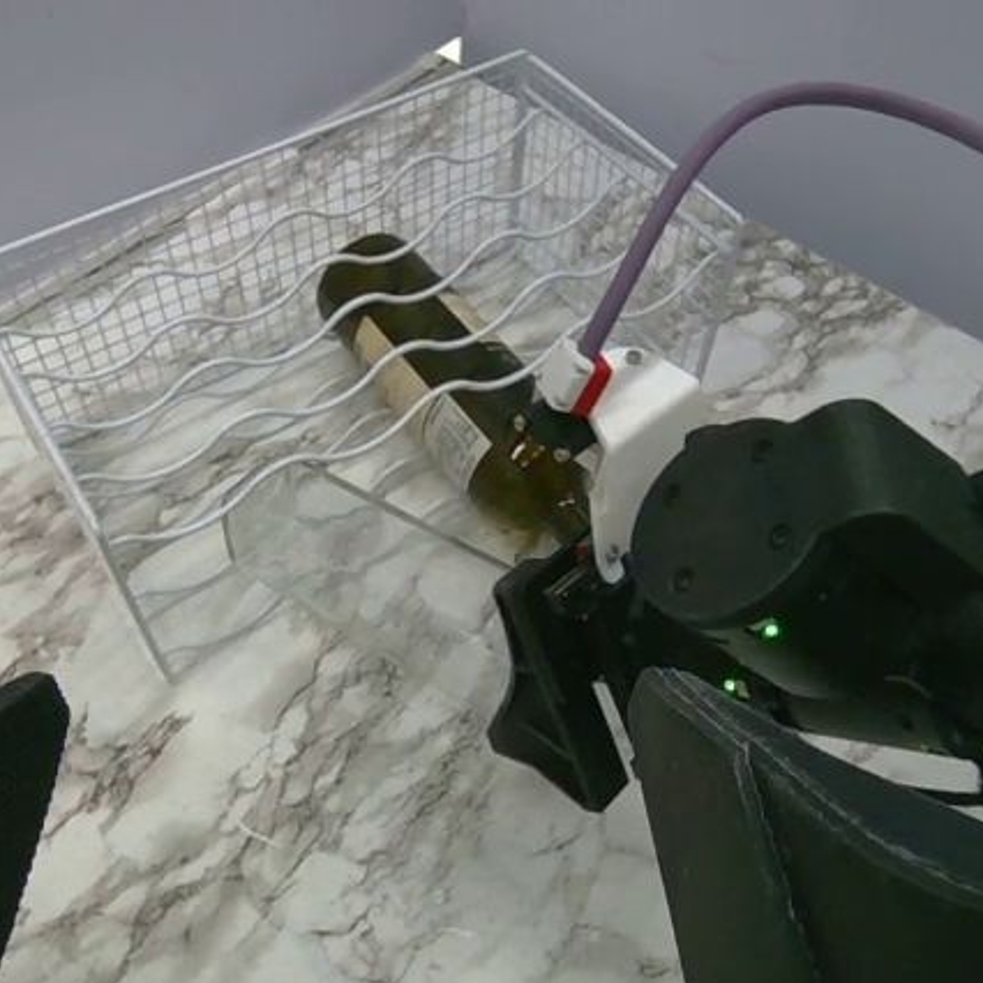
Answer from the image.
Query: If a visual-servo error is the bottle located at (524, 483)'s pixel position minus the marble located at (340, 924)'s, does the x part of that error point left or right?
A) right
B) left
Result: A)
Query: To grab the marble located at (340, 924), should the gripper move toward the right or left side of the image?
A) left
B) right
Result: A)
